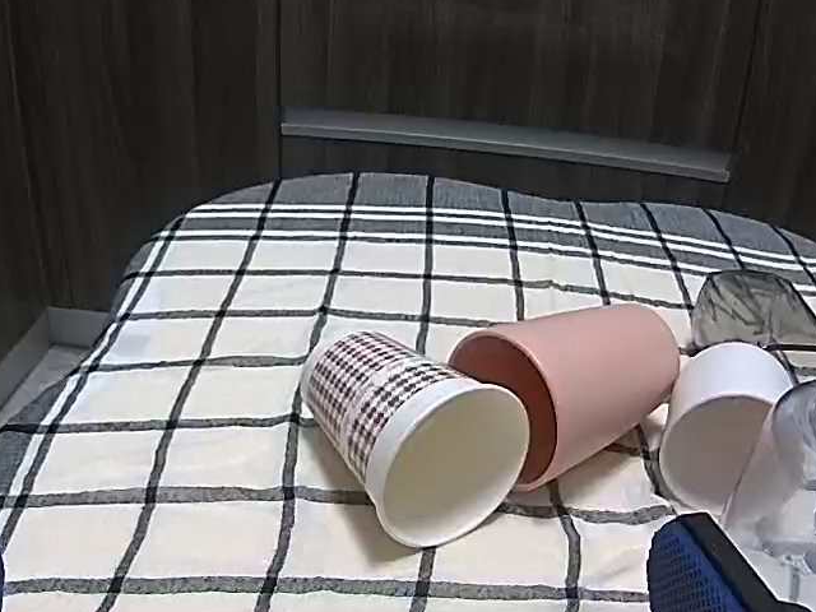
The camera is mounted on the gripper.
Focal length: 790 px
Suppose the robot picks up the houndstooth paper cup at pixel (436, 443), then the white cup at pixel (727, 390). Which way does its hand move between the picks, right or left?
right
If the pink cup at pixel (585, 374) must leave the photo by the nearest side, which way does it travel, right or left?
right
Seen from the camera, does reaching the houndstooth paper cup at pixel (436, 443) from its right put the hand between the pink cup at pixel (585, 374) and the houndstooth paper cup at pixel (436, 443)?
yes
